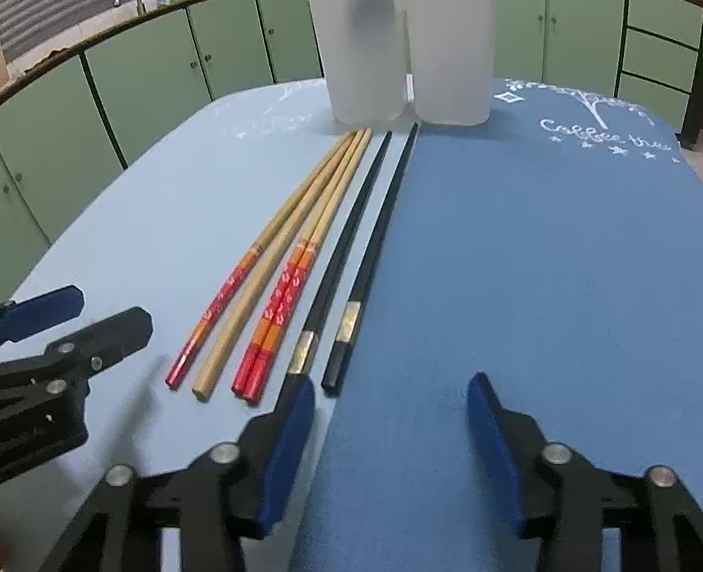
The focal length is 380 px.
The surface at (535, 276) is how far from the camera?
(A) 15.9 centimetres
(B) 7.7 centimetres
Answer: (A)
Looking at this photo, is the surface at (384, 187) or the surface at (249, 50) farther from where the picture was taken?
(A) the surface at (384, 187)
(B) the surface at (249, 50)
Answer: (B)
Tell me the distance from the viewpoint to the surface at (318, 449).
(A) 12.2 centimetres
(B) 6.1 centimetres
Answer: (A)
Depth estimate for the surface at (395, 462), please.
(A) 11.4 centimetres
(B) 5.9 centimetres
Answer: (A)
Where along the depth axis is the surface at (436, 377), counting from the camera?
(A) 13.4 centimetres
(B) 7.1 centimetres
(C) 3.7 centimetres
Answer: (A)
how far away is the surface at (535, 276) from the surface at (318, 449)
(A) 26.3 centimetres
(B) 2.6 centimetres
(C) 12.2 centimetres
(D) 5.6 centimetres
Answer: (C)
Please give distance of the surface at (395, 462) from the surface at (384, 187).
(A) 8.7 centimetres
(B) 16.6 centimetres
Answer: (B)
So how far away from us is the surface at (423, 341) in this picture?
(A) 8.5 centimetres
(B) 14.6 centimetres
Answer: (B)
